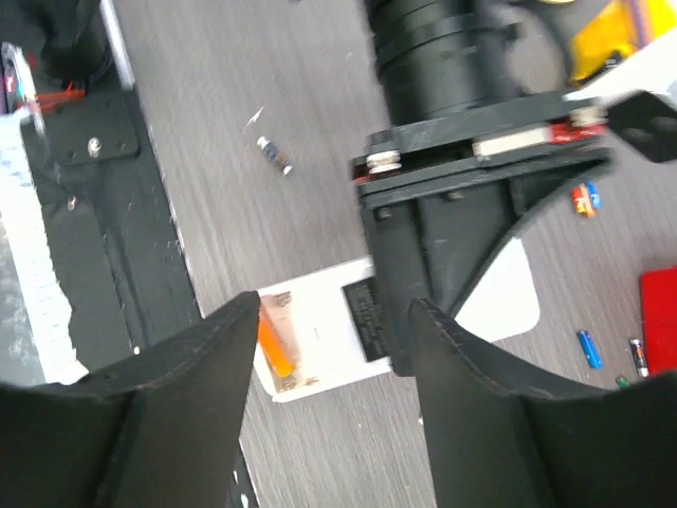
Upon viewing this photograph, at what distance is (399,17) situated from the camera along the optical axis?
0.166 m

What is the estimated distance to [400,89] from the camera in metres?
0.174

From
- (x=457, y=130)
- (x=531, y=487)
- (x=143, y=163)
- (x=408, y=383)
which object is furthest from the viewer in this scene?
(x=408, y=383)

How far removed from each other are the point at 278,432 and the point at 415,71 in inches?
12.59

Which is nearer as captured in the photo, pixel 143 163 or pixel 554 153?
pixel 554 153

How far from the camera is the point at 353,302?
187mm

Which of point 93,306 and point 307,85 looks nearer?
point 93,306

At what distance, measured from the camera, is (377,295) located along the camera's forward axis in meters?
0.186

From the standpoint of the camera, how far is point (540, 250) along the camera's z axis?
1.522 feet

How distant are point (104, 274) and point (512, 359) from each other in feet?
1.161

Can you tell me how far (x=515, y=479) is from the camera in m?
0.064

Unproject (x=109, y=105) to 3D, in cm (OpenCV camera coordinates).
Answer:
(-20.6, -13.3, 36.7)

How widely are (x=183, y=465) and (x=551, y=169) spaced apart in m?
0.158

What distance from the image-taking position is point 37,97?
13.86 inches

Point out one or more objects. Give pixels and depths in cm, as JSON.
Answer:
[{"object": "orange battery", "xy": [271, 344], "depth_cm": 18.9}, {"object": "table", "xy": [227, 201], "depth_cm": 38.8}]

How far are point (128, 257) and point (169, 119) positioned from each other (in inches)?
5.31

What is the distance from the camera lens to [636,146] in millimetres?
192

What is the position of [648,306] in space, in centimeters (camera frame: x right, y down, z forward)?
(35.9, 6.1, 47.6)
